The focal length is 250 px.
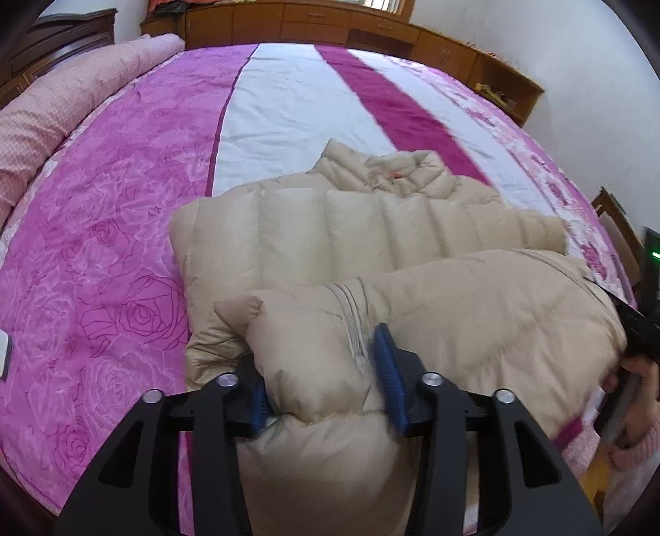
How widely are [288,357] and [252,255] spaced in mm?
85

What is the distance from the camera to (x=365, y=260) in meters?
0.175

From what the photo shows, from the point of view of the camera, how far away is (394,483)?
0.221 feet

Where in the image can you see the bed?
[103,215]

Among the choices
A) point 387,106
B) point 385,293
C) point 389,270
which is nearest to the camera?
point 385,293

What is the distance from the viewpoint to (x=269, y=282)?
14.7 centimetres

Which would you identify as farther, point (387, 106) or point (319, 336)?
point (387, 106)

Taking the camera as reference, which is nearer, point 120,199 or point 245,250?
point 245,250

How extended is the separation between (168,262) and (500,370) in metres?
0.273

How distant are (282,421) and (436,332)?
0.085 metres

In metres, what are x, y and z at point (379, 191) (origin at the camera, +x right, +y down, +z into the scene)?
(0.058, -0.089, 0.274)

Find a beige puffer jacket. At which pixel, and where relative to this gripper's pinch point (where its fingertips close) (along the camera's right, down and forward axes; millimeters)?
(351, 243), offset (17, -53, 48)

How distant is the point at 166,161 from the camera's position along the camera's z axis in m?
0.289

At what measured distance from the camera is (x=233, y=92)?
433 mm

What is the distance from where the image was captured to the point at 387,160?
1.018ft

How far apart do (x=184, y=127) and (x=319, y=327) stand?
43.7 cm

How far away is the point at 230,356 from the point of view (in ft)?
0.374

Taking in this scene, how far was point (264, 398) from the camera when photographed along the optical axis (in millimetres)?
78

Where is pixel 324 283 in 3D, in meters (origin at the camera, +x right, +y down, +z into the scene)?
(-0.002, 0.008, 0.158)
